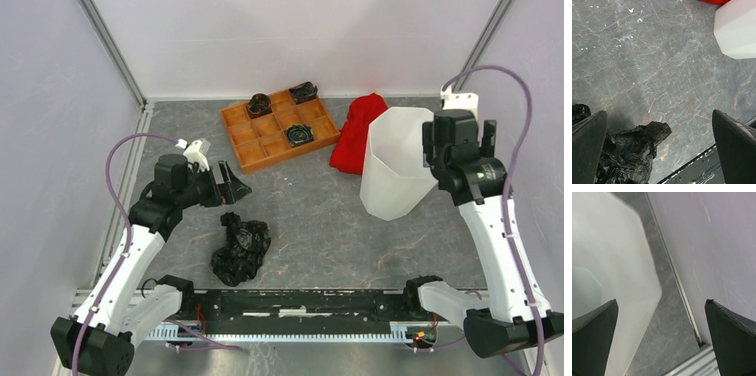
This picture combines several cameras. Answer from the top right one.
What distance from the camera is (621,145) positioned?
230 millimetres

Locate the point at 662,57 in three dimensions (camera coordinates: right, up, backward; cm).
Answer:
(-0.3, 7.4, -38.8)

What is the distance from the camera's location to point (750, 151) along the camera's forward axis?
0.280ft

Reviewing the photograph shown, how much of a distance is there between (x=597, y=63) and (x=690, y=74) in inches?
8.53

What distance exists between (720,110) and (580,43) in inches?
14.99

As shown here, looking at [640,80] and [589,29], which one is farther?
[640,80]

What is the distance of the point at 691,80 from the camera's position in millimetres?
436

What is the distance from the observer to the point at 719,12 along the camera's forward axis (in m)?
0.473

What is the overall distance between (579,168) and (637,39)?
294 mm

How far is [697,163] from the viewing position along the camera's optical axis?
0.443 m

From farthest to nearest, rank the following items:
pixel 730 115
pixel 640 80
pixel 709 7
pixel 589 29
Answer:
pixel 730 115 > pixel 709 7 > pixel 640 80 > pixel 589 29

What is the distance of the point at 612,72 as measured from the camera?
325 mm

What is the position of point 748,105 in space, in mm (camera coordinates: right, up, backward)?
(266, -43, -577)

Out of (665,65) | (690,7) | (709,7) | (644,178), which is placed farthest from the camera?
(709,7)

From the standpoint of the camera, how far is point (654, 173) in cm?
37.2

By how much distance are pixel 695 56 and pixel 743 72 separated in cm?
20.8

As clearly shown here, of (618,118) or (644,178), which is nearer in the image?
(644,178)

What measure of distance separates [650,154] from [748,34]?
34.8cm

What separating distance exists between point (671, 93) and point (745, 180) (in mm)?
314

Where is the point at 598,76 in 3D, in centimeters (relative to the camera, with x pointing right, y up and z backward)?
(-11.3, 2.7, -31.0)

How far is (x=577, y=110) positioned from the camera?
0.249 metres

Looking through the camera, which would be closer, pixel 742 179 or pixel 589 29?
pixel 742 179

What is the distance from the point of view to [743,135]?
9.2 cm
